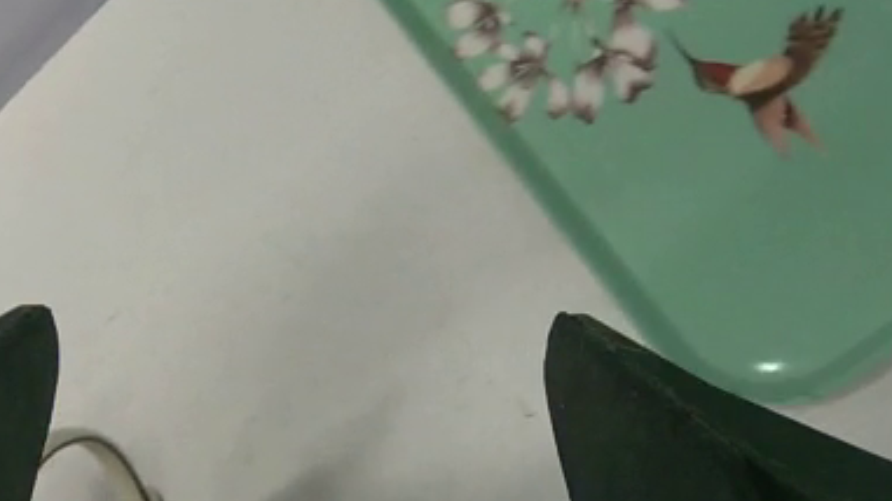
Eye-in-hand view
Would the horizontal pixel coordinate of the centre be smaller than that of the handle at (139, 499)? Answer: No
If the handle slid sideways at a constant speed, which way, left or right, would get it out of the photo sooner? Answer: Left
